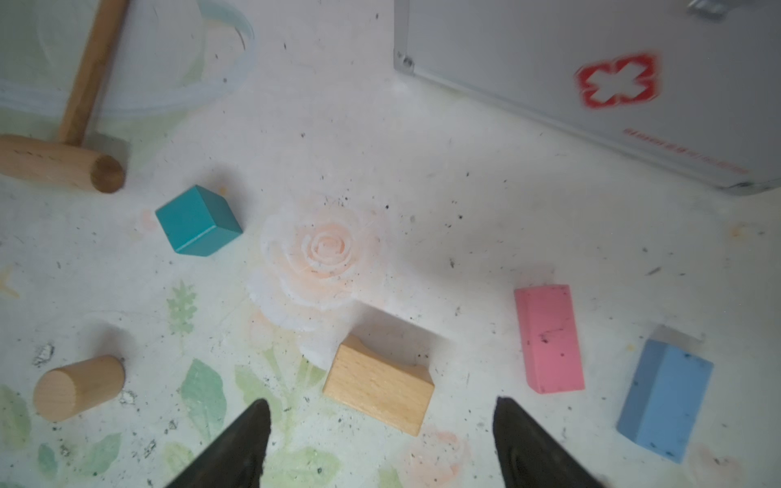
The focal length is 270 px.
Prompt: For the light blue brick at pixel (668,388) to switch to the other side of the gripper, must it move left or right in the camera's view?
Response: left

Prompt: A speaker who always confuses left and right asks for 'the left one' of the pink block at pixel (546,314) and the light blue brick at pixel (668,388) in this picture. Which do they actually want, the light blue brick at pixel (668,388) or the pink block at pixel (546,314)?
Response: the light blue brick

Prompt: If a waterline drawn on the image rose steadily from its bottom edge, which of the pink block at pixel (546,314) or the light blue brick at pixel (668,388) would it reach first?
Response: the light blue brick

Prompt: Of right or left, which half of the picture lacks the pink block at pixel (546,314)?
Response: left

